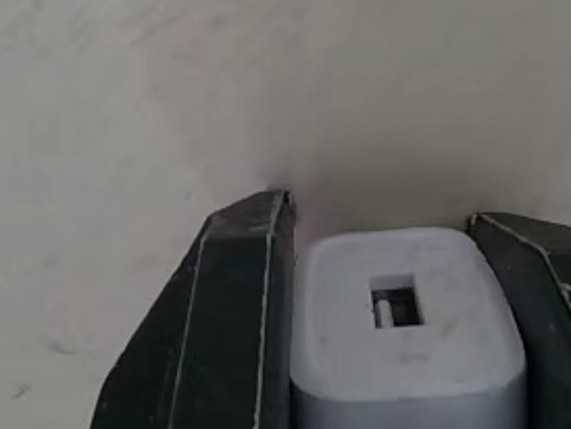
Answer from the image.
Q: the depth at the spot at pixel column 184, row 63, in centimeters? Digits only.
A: 9.7
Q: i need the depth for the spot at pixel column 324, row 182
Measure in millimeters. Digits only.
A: 103
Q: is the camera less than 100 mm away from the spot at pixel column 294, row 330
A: yep
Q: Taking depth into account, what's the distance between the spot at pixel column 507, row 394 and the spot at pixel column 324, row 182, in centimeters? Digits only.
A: 3.8
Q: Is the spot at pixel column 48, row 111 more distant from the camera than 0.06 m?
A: yep
